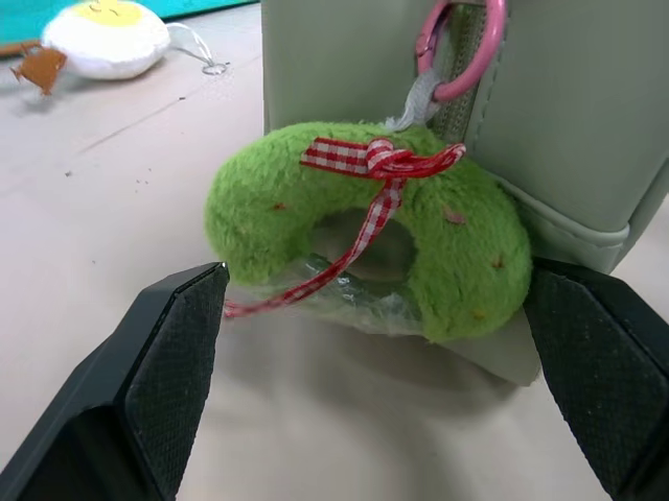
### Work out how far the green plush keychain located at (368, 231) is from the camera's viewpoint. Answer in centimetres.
The green plush keychain located at (368, 231) sits about 9.1 centimetres away.

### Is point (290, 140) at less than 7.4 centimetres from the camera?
No.

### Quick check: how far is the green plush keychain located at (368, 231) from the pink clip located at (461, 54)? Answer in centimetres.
Looks like 4.0 centimetres.

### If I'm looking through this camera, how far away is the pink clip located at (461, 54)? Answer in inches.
Estimated at 3.2 inches.

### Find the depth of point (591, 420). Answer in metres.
Around 0.073 metres.

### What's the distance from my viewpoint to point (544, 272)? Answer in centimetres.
8.8 centimetres or so.

